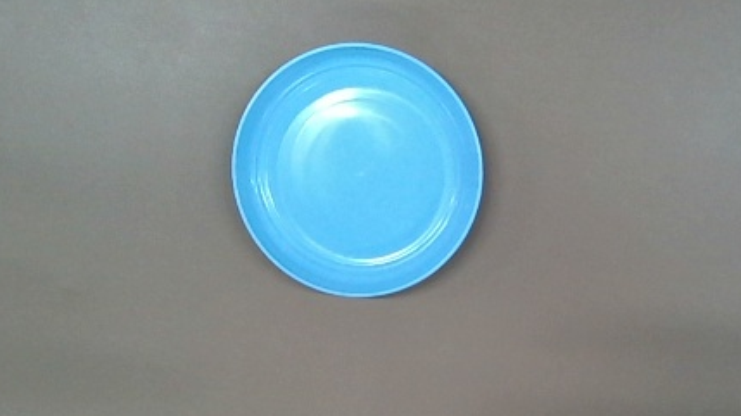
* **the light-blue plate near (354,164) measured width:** 19.9 centimeters
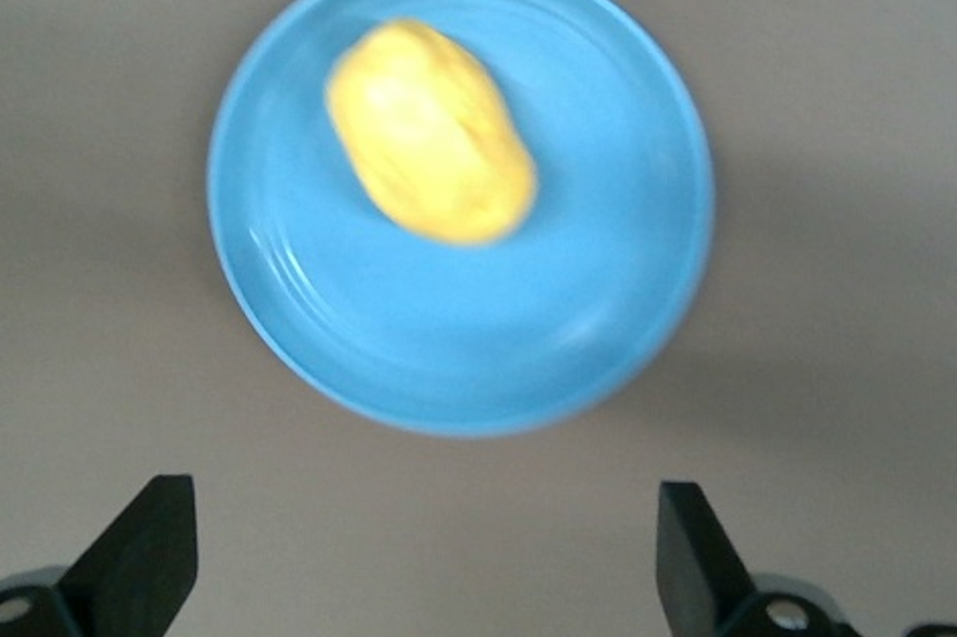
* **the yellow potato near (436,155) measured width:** 6.2 centimeters
